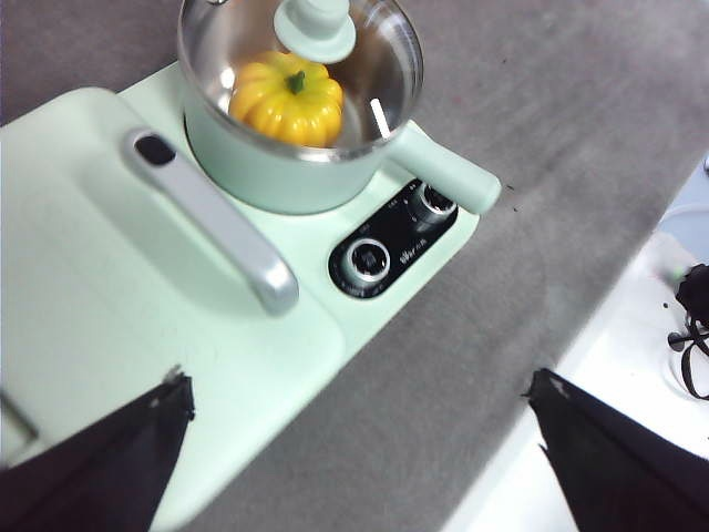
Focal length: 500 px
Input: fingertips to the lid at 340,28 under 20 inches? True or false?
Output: true
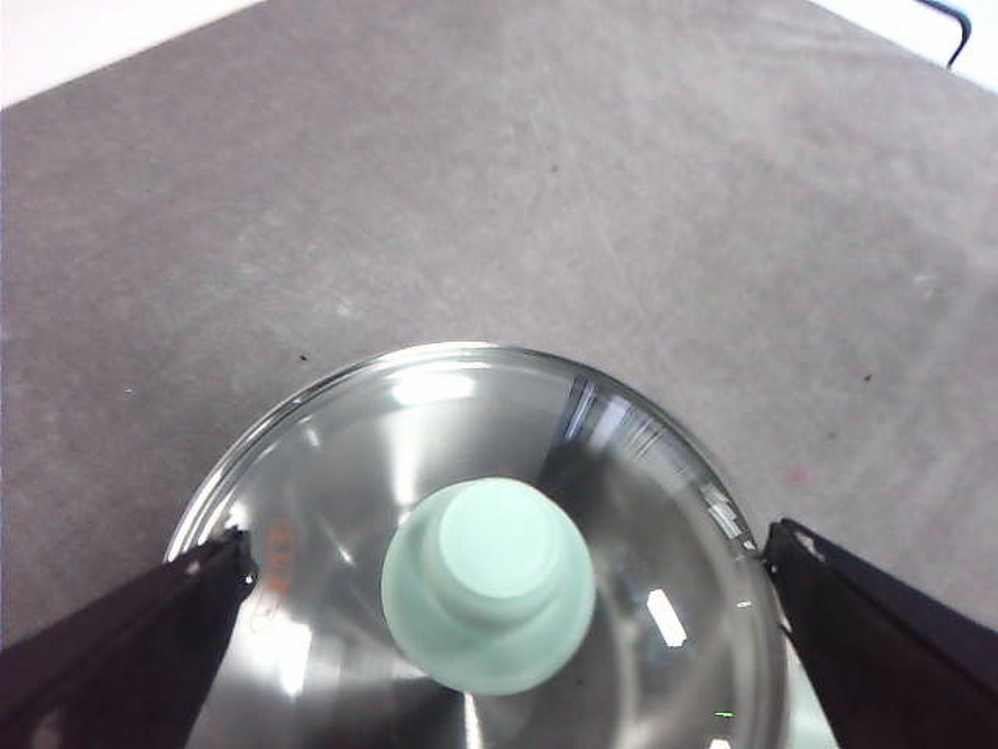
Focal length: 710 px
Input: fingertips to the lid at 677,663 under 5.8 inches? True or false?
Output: true
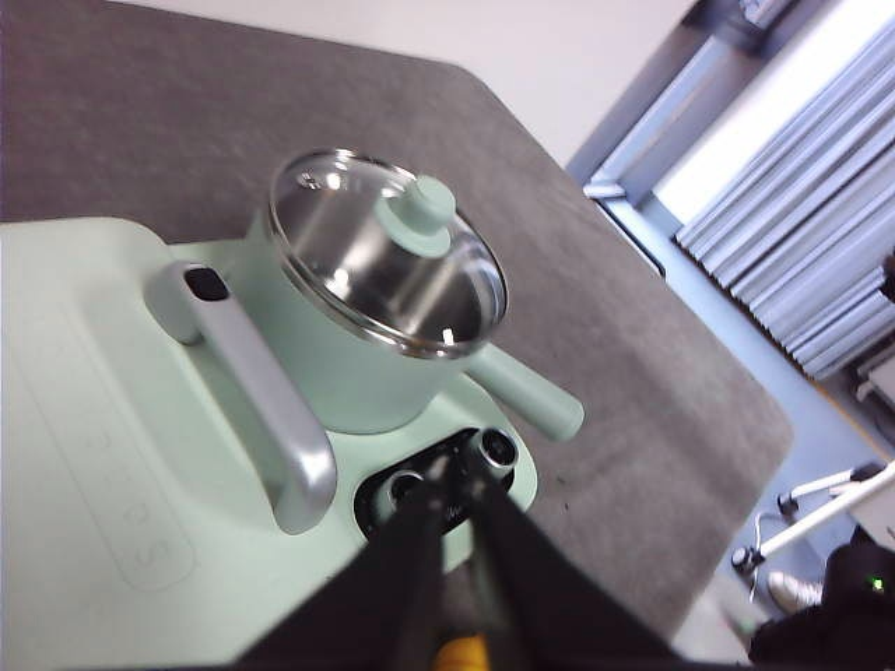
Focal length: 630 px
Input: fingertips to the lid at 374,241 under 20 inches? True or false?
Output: true
